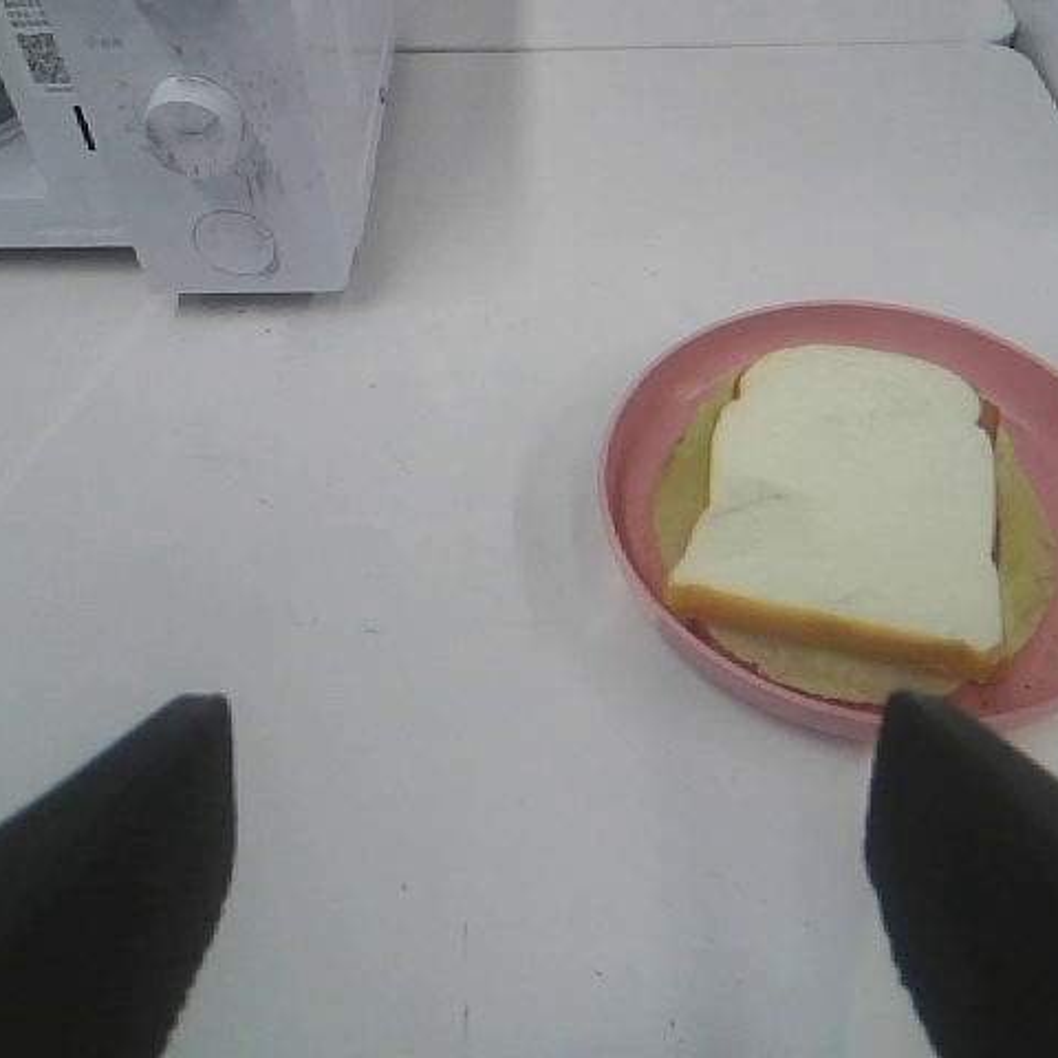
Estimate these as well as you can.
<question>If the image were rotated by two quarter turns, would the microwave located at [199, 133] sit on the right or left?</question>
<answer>right</answer>
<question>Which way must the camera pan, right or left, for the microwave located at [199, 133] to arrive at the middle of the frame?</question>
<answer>left</answer>
